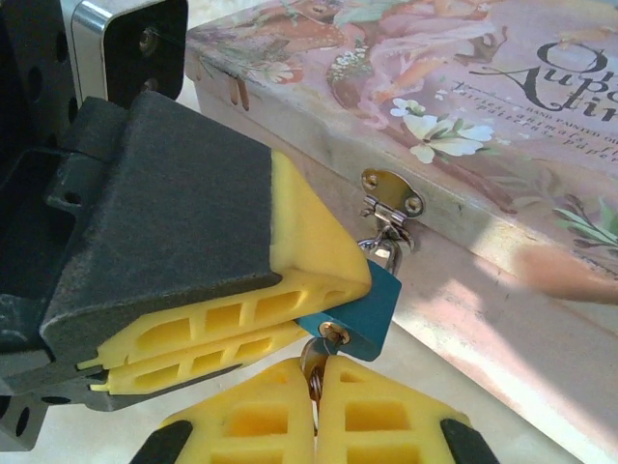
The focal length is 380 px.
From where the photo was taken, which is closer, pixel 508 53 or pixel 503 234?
pixel 503 234

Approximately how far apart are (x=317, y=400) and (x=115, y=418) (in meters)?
0.11

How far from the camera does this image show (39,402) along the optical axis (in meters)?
0.10

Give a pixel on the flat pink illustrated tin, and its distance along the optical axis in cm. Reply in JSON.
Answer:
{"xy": [463, 116], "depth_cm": 12.8}

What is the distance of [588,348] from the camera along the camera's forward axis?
0.10m

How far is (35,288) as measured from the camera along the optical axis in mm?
60

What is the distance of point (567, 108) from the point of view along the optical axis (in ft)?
0.43

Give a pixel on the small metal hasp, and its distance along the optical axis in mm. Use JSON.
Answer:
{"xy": [391, 193], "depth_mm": 120}

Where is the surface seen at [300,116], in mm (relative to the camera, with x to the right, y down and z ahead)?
(-3, -41, 130)

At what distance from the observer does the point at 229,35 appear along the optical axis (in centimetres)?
16.4

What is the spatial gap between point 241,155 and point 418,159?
0.187ft

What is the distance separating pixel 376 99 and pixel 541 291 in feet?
0.27

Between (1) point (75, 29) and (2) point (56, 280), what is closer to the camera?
(2) point (56, 280)

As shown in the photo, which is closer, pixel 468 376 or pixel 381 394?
pixel 381 394

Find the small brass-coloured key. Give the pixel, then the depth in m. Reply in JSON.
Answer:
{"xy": [309, 365], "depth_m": 0.085}

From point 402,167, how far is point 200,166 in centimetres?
6.1

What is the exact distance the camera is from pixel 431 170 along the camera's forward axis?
110 millimetres

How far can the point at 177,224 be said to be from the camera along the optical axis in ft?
0.22

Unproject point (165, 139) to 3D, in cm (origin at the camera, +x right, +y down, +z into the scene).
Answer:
(-2.9, -2.0, 7.7)

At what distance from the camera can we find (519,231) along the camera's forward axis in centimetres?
9.7
